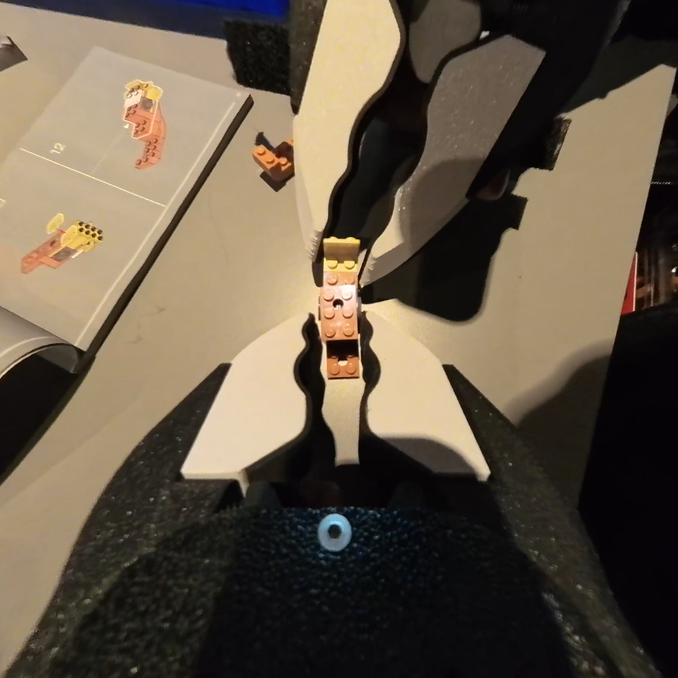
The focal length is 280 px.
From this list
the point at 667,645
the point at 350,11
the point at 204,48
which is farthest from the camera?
the point at 204,48

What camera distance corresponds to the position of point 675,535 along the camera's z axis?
0.390 feet

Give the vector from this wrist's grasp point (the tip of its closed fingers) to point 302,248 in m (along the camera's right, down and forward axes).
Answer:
(-0.020, -0.041, 0.019)

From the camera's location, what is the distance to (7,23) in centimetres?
21.9

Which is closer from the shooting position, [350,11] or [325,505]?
[350,11]

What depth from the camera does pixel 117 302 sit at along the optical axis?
0.155 meters

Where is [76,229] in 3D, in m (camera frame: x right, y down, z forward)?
(-0.156, -0.065, 0.168)

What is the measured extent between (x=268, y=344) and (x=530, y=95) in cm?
11.6

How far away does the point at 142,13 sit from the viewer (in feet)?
0.698

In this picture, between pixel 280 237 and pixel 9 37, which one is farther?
pixel 9 37

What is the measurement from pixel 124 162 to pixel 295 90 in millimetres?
143

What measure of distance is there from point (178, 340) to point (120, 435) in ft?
0.177

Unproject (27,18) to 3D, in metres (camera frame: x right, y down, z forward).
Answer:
(-0.240, -0.247, 0.219)

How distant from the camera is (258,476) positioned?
6.4 centimetres

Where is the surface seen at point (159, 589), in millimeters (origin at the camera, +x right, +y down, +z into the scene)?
(-27, 37, 43)

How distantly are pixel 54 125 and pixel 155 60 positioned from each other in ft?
0.268

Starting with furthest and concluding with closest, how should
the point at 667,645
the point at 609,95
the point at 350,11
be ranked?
the point at 609,95
the point at 667,645
the point at 350,11

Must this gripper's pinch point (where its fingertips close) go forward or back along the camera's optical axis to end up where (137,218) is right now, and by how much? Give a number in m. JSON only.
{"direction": "forward", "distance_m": 0.025}

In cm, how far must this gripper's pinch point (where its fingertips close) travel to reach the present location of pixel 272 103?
15.7

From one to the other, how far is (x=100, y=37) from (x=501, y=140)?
30.1 cm

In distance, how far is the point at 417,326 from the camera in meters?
0.148

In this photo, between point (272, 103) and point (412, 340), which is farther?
point (272, 103)

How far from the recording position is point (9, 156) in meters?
0.184

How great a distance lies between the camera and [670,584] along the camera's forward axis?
118 millimetres

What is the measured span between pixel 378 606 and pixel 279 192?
18.6cm

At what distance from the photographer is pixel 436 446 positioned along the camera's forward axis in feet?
0.222

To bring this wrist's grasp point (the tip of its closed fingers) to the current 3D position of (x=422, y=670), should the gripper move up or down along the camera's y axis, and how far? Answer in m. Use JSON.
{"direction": "down", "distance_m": 0.053}
